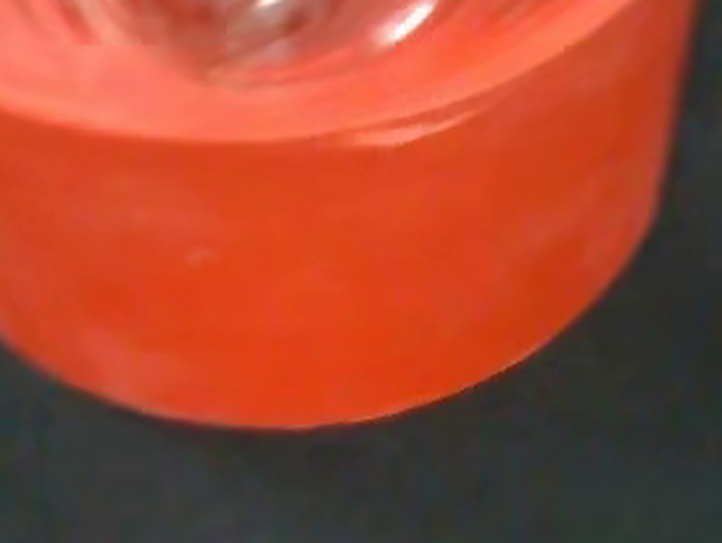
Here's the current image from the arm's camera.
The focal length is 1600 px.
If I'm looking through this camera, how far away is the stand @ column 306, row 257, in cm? 15.0
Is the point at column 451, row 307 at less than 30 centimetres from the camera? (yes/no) Yes.
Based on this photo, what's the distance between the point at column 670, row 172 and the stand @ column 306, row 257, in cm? 6.4
